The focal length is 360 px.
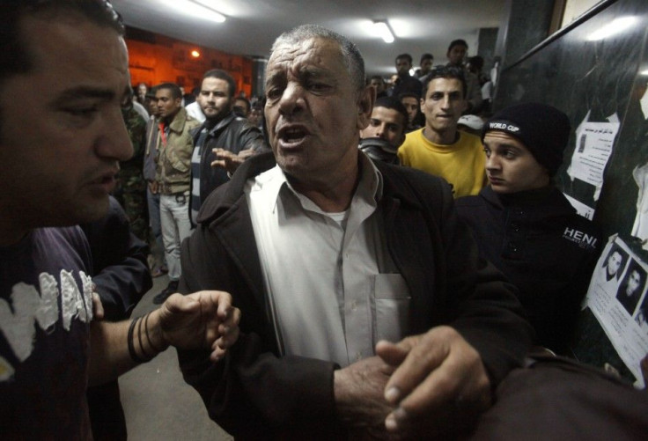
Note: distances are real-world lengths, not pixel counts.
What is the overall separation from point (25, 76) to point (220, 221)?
0.58 m

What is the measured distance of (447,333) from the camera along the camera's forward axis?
0.73 meters

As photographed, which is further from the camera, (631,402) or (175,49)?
(175,49)

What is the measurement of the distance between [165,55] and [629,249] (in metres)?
13.6

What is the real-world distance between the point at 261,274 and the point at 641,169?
126 centimetres

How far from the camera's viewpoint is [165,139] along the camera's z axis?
12.7ft

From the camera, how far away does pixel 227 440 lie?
220cm

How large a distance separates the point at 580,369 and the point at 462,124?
2.64m

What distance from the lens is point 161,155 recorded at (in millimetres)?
3736

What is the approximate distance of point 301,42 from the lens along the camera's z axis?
119cm

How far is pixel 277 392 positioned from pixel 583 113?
6.39ft

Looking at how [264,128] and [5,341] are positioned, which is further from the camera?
[264,128]

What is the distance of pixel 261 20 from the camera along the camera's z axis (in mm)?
9156

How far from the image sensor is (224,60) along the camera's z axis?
553 inches

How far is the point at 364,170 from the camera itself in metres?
1.30

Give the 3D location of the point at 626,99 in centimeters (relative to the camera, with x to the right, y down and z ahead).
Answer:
(114, -46, 136)

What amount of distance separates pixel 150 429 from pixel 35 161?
7.15ft

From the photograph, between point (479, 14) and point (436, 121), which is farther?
point (479, 14)

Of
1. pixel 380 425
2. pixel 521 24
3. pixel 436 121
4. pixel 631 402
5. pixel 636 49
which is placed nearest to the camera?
pixel 631 402

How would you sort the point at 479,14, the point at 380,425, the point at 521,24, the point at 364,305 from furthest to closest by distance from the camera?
the point at 479,14 > the point at 521,24 > the point at 364,305 > the point at 380,425

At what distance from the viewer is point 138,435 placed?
2186mm

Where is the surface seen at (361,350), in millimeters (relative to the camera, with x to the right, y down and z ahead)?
(114, 395, 1088)

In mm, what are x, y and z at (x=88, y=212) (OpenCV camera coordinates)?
(-499, -17, 760)
